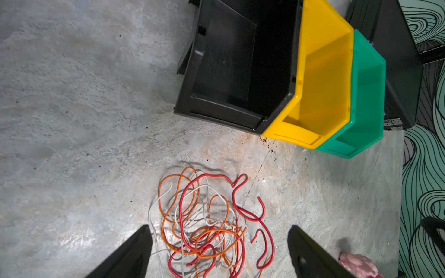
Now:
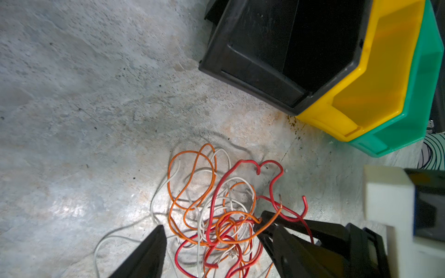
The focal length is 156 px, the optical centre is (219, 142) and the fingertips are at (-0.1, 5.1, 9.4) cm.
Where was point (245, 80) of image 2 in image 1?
[211, 115]
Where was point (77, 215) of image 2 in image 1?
[88, 235]
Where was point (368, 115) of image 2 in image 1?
[325, 125]
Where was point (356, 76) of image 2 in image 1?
[296, 101]
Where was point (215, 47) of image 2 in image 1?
[182, 99]
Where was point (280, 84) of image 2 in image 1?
[240, 114]
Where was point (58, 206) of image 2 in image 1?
[74, 230]
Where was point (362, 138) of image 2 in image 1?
[326, 145]
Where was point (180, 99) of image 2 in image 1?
[164, 134]
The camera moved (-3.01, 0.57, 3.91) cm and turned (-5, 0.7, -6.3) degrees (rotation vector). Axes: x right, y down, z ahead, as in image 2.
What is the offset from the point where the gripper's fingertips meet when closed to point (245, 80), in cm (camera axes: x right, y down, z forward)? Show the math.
Match in image 1: (211, 115)
Lens distortion: small
With the camera's turn undone = (211, 115) rotated by (5, -0.7, 6.3) degrees = (213, 100)
Disparity in x = 213 - 245 = -32 px
Pixels from centre = 213 - 219 = -6 px
Depth = (focal length · move right - pixels from centre · move ahead) / disparity = (156 · (-3.01) - (-6) · 3.91) / (-32) = (-469.56 - (-23.46)) / (-32) = -446.1 / (-32) = 13.9 cm
Right of the camera ≈ 2.3 cm
Down from the camera ≈ -5.2 cm
Offset = (right, down, depth) - fingertips = (2.3, -5.2, 13.9) - (-0.1, 5.1, 9.4) = (2.4, -10.3, 4.5) cm
Between the fingers? no
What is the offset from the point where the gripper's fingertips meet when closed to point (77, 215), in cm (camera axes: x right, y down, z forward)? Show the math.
Match in image 1: (88, 235)
Lens distortion: small, but non-square pixels can throw off triangulation
Depth by eye ≈ 11.9 cm
Right of the camera ≈ -10.8 cm
Down from the camera ≈ 5.2 cm
Offset = (right, down, depth) - fingertips = (-10.8, 5.2, 11.9) - (-0.1, 5.1, 9.4) = (-10.7, 0.1, 2.5) cm
Between the fingers? no
